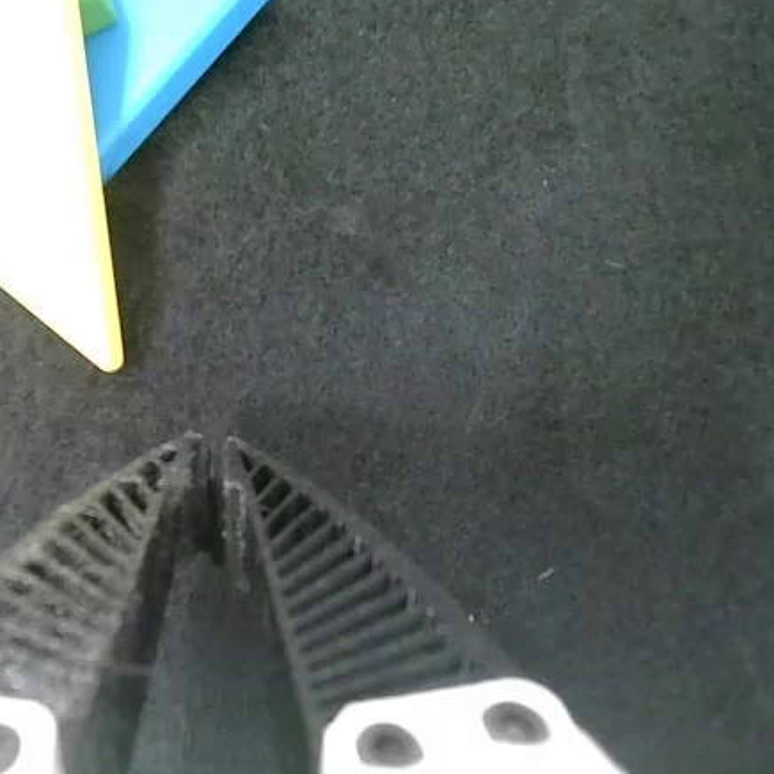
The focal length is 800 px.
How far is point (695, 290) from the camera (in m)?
0.144
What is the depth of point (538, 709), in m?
0.075
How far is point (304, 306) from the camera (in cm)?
14.4
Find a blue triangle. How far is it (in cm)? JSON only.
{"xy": [176, 20], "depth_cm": 13.9}
